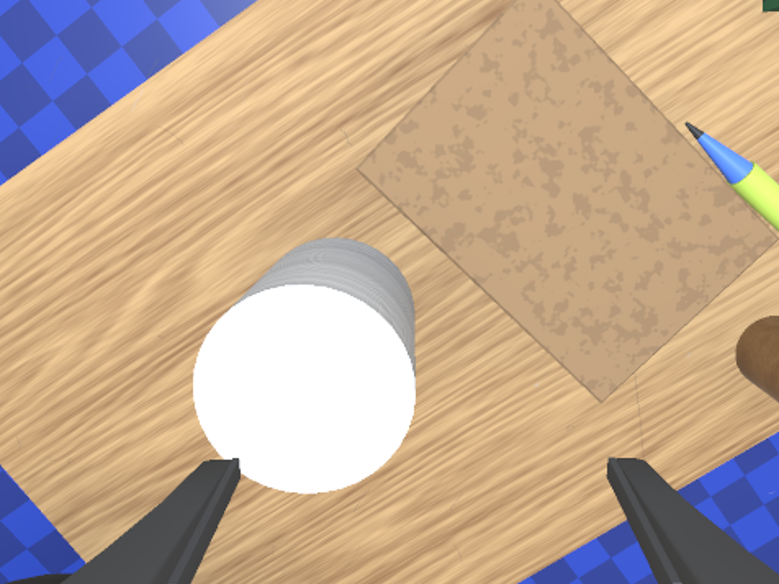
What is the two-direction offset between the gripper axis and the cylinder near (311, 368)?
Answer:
Shift 1.0 in to the left and 0.2 in up.
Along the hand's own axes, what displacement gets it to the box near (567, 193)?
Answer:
Move the gripper 1.5 in to the right, 1.6 in up and 2.7 in forward.
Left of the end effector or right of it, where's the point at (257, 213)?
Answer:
left
